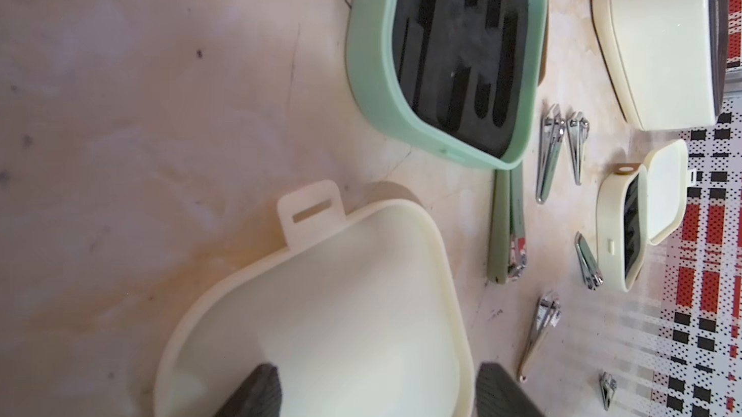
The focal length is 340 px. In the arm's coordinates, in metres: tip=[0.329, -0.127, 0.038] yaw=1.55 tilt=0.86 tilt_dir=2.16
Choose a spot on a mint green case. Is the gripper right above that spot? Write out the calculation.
Mint green case: pixel (379, 82)
Going straight down, the gripper lands at: (322, 350)
Gap right in the image ~ 0.011 m
Gap up in the image ~ 0.081 m
Image right, in the arm's axes = (cos(yaw), sin(yaw)) = (cos(1.55), sin(1.55)) = (0.021, 1.000)
Image up, in the arm's axes = (-sin(yaw), cos(yaw)) = (-1.000, 0.021)
Move = gap right * image right + gap up * image up = 0.011 * (0.021, 1.000) + 0.081 * (-1.000, 0.021) = (-0.081, 0.013) m
New position = tip + move = (0.329, -0.127) + (-0.081, 0.013) = (0.248, -0.114) m
Distance to move = sqrt((-0.081)**2 + 0.013**2) = 0.082 m
Lined up (within 0.02 m)? 0.082 >= 0.02, so no
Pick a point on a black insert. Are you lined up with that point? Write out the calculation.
Black insert: pixel (463, 6)
Going straight down, the gripper lands at: (322, 350)
Gap right in the image ~ 0.063 m
Gap up in the image ~ 0.121 m
Image right, in the arm's axes = (cos(yaw), sin(yaw)) = (cos(1.55), sin(1.55)) = (0.021, 1.000)
Image up, in the arm's axes = (-sin(yaw), cos(yaw)) = (-1.000, 0.021)
Move = gap right * image right + gap up * image up = 0.063 * (0.021, 1.000) + 0.121 * (-1.000, 0.021) = (-0.120, 0.066) m
New position = tip + move = (0.329, -0.127) + (-0.120, 0.066) = (0.209, -0.061) m
Distance to move = sqrt((-0.120)**2 + 0.066**2) = 0.137 m
Lined up (within 0.02 m)? 0.137 >= 0.02, so no
